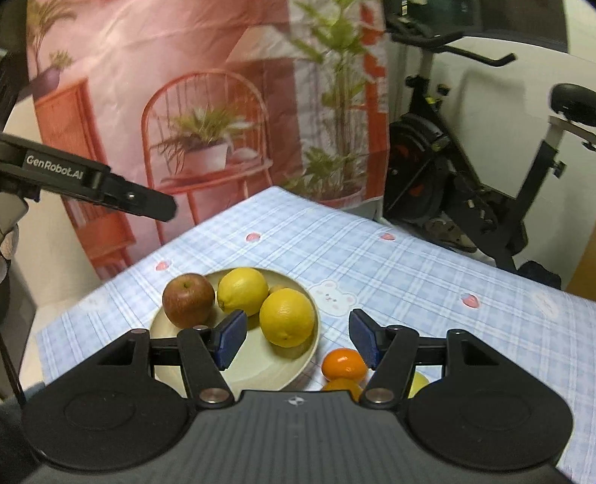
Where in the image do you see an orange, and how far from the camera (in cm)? x=343, y=364, 23 centimetres
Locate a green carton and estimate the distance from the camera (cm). can't see any green carton
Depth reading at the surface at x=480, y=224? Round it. approximately 88 centimetres
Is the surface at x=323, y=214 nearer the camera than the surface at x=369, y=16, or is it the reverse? the surface at x=323, y=214
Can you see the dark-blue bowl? nope
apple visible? yep
